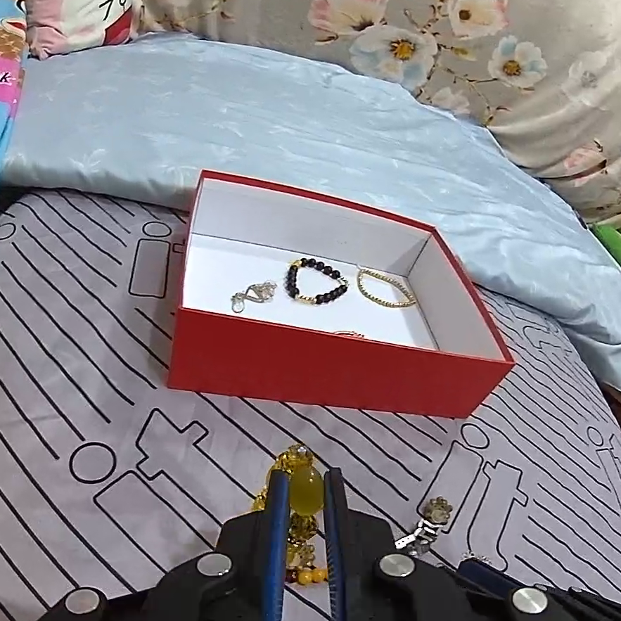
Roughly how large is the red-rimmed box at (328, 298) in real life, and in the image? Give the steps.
Physical size ≈ 24.8 cm
Opposite edges: (182, 278), (493, 322)
Size in pixels = √((493 - 182)² + (322 - 278)²) = 314 px
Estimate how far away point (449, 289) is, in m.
0.37
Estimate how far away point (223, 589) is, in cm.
7.2
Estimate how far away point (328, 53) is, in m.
0.91
